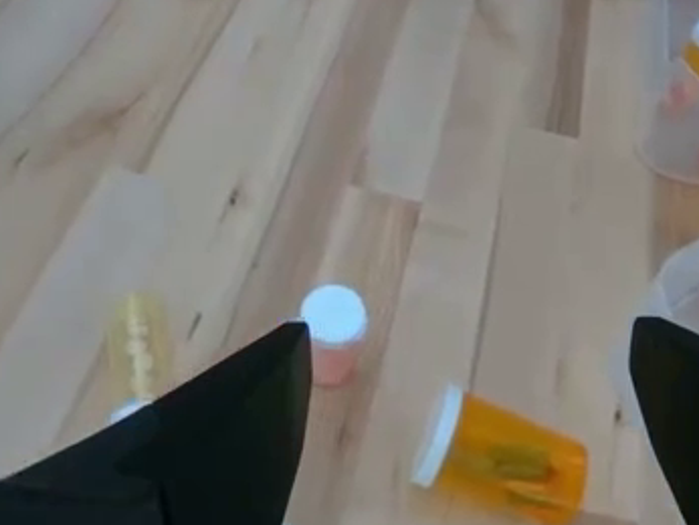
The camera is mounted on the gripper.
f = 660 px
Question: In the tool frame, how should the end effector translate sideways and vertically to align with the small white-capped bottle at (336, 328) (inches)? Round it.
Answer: left by 2, down by 3

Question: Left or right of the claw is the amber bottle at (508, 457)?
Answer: right

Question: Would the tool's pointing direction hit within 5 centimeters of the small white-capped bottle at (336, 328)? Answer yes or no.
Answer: No.

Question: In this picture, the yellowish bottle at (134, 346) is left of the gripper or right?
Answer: left

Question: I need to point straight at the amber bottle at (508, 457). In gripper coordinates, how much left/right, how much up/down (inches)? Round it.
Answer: right by 1, down by 5

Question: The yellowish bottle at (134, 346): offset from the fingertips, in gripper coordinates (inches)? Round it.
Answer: left by 5, down by 4, forward by 7

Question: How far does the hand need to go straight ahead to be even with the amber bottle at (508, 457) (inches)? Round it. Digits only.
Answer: 5

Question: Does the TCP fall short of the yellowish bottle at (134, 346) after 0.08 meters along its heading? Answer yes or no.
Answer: Yes.

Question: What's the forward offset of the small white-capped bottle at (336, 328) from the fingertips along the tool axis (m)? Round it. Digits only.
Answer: 0.14

